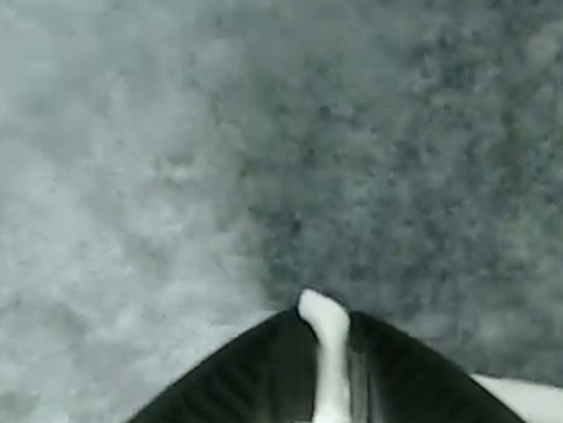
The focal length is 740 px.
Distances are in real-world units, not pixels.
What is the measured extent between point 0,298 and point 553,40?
98 mm

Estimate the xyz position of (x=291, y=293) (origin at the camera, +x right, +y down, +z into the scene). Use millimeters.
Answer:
(2, 14, 125)

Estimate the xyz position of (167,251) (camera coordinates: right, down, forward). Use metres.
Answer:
(-0.018, 0.007, 0.125)

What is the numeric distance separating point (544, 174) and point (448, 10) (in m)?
0.030

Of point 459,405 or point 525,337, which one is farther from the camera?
point 525,337

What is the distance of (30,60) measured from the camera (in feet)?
0.378

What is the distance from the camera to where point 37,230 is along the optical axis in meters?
0.125

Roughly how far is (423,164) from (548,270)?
2.8cm

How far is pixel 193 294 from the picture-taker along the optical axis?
127 millimetres

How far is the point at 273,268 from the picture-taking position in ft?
0.407

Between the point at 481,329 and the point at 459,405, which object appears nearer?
the point at 459,405

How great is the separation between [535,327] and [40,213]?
83mm

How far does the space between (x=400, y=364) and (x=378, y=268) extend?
17 mm

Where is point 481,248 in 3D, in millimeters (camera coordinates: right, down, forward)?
(33, 6, 119)

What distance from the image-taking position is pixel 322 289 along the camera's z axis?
0.125 metres

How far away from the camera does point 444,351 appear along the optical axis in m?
0.126

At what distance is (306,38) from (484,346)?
0.196 feet

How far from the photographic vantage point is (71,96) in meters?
0.117

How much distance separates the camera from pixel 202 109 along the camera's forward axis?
116 millimetres

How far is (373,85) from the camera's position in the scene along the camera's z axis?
0.112m

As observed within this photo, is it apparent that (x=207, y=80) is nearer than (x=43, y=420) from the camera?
Yes
